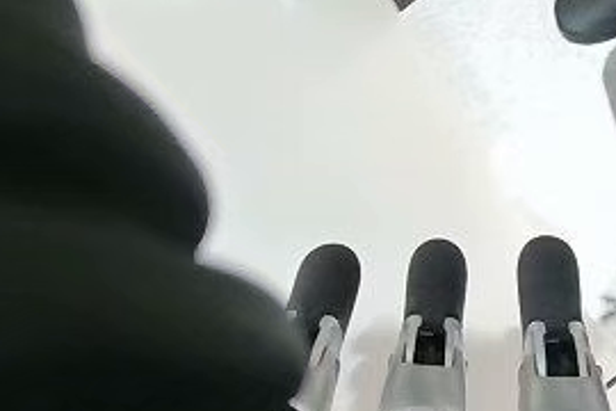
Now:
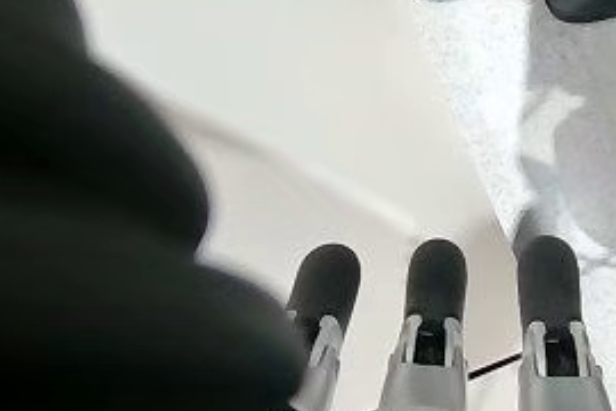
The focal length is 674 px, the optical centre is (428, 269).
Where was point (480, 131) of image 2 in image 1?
[510, 161]
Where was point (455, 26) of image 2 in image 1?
[469, 63]
